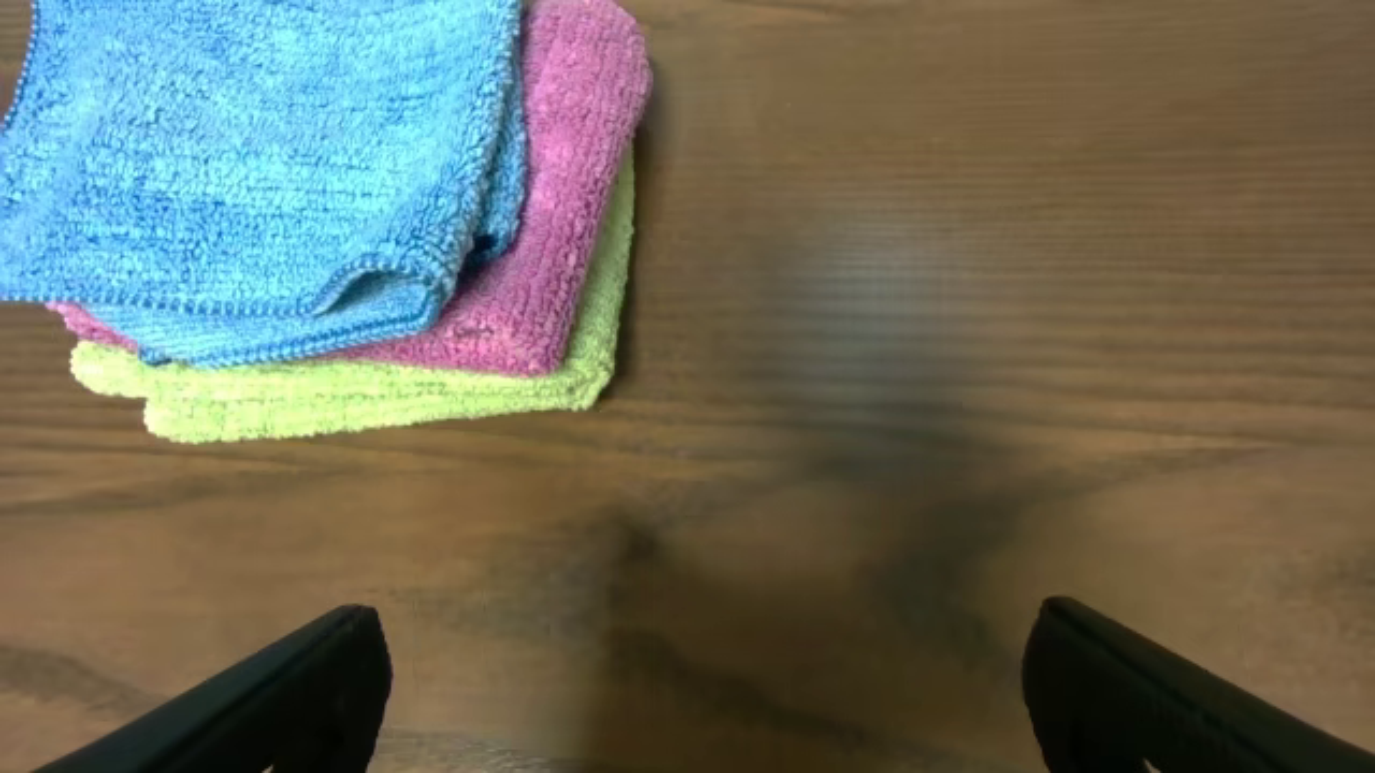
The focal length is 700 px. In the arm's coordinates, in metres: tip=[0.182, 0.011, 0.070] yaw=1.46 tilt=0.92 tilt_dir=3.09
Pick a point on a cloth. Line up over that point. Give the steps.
Cloth: pixel (250, 181)
Spot straight below the gripper: (713, 678)
Error right in the image ≈ -0.115 m
Error up in the image ≈ 0.112 m
Image right, in the arm's axes = (cos(yaw), sin(yaw)) = (cos(1.46), sin(1.46)) = (0.111, 0.994)
Image up, in the arm's axes = (-sin(yaw), cos(yaw)) = (-0.994, 0.111)
Move = error right × image right + error up × image up = -0.115 × (0.111, 0.994) + 0.112 × (-0.994, 0.111) = (-0.124, -0.102) m
Goal = tip + move = (0.182, 0.011) + (-0.124, -0.102) = (0.058, -0.091) m
Distance to move = √((-0.124)² + (-0.102)²) = 0.161 m
Already lined up (within 0.02 m)? 0.161 ≥ 0.02, so no
